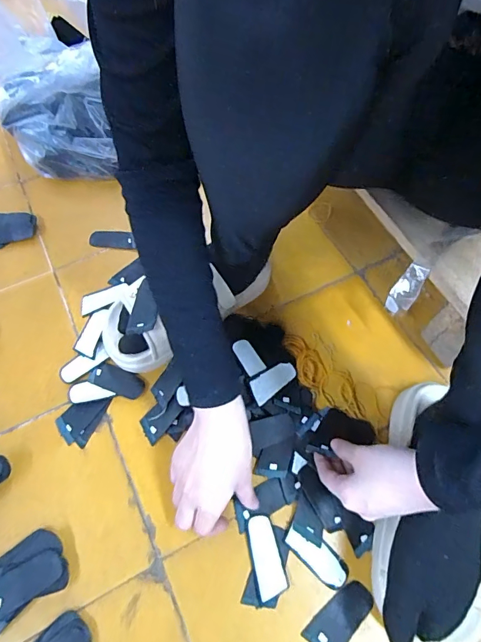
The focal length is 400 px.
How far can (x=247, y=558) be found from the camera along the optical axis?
0.443 m

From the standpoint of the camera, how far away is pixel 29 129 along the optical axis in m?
0.612

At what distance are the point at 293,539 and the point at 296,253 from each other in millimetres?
370

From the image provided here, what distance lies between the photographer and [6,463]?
43.9 cm

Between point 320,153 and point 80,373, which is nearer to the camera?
point 320,153

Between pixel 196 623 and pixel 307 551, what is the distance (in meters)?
0.128

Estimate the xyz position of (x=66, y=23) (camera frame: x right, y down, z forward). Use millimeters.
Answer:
(-349, -600, 743)

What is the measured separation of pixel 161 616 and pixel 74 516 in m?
0.130

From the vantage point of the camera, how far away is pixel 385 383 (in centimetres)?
53.6

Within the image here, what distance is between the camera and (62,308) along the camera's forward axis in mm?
552

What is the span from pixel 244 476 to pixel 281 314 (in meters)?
0.233

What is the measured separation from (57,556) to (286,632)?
233mm

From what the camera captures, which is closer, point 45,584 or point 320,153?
point 320,153

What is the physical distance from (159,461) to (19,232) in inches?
15.74

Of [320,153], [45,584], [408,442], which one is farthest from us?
[408,442]

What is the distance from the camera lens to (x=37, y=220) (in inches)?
23.60

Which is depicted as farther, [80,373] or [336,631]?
[80,373]

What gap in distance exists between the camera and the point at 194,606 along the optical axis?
0.421 meters

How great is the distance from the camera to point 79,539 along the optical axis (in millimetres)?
435

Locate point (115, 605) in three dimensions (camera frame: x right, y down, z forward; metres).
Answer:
(-0.123, 0.274, 0.413)

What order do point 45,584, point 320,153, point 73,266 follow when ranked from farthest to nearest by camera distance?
point 73,266
point 45,584
point 320,153

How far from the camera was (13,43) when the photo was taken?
0.539 meters

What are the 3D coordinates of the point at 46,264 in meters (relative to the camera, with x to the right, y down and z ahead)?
(-0.288, -0.086, 0.576)
